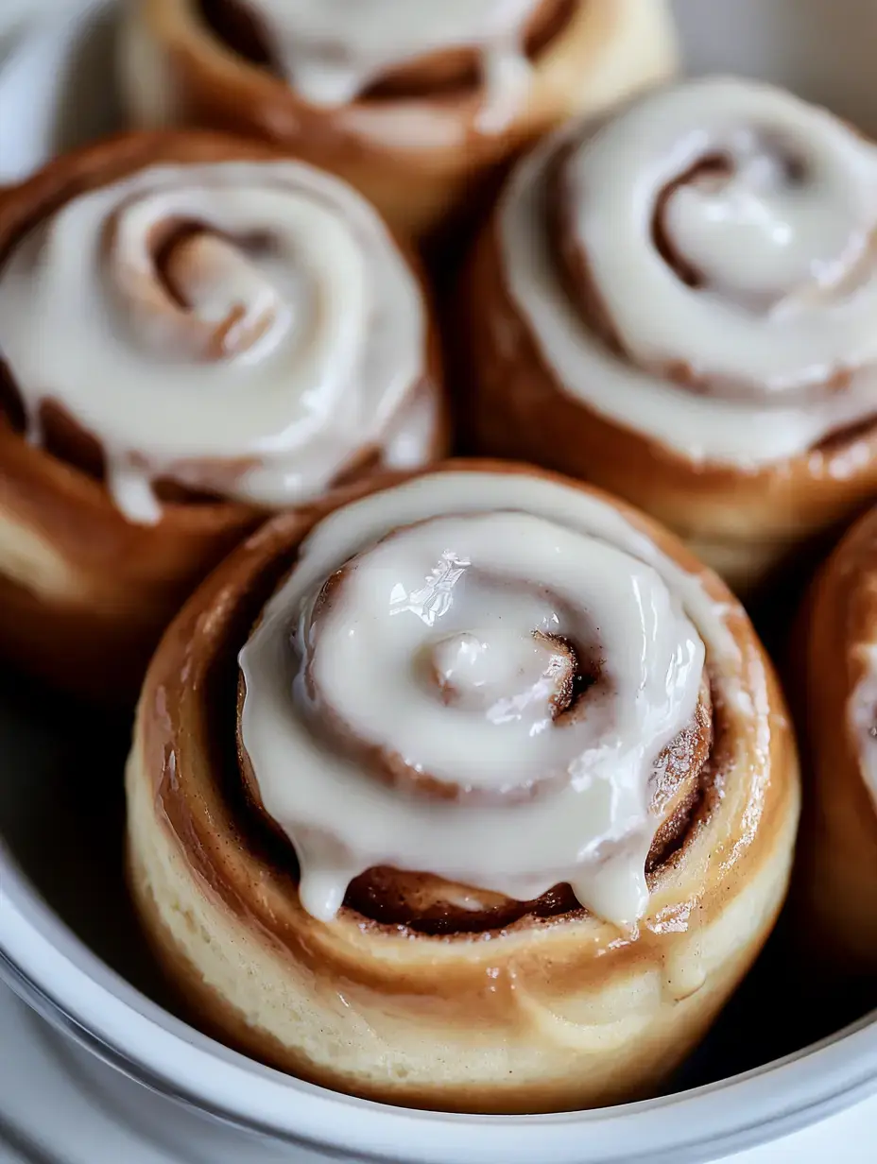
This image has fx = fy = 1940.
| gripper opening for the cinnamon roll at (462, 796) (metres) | 0.080 |
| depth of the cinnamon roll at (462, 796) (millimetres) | 224 |
